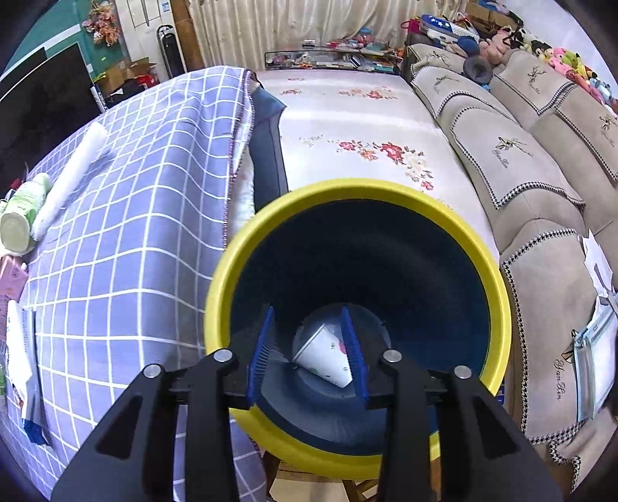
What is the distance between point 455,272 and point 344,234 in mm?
115

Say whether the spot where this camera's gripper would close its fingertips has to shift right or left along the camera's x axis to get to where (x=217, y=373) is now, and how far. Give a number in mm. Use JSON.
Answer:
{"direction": "left", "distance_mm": 31}

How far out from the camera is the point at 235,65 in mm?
1913

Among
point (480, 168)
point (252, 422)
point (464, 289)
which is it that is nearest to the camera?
point (252, 422)

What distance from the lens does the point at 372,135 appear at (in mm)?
1039

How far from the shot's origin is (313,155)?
3.138ft

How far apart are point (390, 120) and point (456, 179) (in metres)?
0.532

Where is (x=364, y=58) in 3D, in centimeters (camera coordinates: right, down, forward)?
(53.4, -178.8, 158.8)

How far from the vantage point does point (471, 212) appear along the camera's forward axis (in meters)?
0.770

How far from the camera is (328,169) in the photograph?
35.57 inches

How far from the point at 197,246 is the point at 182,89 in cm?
23.7

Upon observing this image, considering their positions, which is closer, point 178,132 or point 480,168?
point 178,132

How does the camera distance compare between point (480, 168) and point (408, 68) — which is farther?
point (408, 68)

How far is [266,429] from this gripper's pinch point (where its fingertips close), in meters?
0.076

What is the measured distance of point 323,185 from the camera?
20.0 centimetres

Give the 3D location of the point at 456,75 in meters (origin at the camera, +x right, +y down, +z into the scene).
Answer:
(0.980, -1.159, 0.989)

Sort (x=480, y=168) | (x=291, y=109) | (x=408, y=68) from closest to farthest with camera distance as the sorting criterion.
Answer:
(x=480, y=168) < (x=291, y=109) < (x=408, y=68)

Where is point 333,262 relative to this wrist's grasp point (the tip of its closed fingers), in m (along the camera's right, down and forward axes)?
(0.027, -0.027, 0.116)

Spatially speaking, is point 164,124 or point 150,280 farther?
point 164,124

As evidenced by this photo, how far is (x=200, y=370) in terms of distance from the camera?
0.221 feet

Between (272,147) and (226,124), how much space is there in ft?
0.664

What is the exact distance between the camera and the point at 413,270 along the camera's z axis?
23.0cm

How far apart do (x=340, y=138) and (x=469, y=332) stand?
105.3 centimetres

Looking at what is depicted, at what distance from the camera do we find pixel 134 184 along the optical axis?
153mm

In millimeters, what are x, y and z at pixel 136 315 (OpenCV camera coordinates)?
(-94, 34, 103)

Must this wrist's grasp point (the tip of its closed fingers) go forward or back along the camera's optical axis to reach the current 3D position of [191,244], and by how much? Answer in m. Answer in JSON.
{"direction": "forward", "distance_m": 0.033}

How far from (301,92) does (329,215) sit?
1.574 meters
